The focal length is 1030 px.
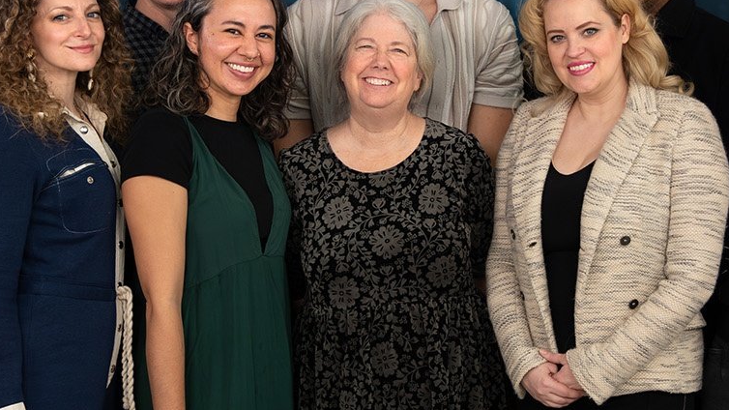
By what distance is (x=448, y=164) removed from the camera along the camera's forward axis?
2.50 m

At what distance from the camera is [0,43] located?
223cm

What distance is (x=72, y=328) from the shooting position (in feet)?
7.12

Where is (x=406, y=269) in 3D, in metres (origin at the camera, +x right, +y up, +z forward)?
(0.10, -0.15, 2.43)

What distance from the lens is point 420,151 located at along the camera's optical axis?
250 cm

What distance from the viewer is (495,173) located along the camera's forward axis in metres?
2.62

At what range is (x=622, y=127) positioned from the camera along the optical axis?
7.74ft

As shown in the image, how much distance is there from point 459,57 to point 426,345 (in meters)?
1.03

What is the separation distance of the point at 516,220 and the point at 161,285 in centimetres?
84

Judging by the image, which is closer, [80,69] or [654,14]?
[80,69]

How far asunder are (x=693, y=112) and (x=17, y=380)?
1601 millimetres

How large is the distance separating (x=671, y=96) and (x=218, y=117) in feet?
3.53

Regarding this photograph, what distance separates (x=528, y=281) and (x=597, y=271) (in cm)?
17

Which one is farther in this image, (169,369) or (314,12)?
(314,12)

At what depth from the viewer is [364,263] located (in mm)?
2416

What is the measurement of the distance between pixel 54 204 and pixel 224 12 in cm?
65

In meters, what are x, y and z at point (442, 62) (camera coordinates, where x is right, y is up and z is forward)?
(0.23, 0.43, 3.08)

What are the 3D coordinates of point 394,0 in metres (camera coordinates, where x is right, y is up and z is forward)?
(0.08, 0.52, 2.62)

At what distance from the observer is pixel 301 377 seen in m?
2.49

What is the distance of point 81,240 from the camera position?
7.17ft

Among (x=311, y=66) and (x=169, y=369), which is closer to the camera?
(x=169, y=369)
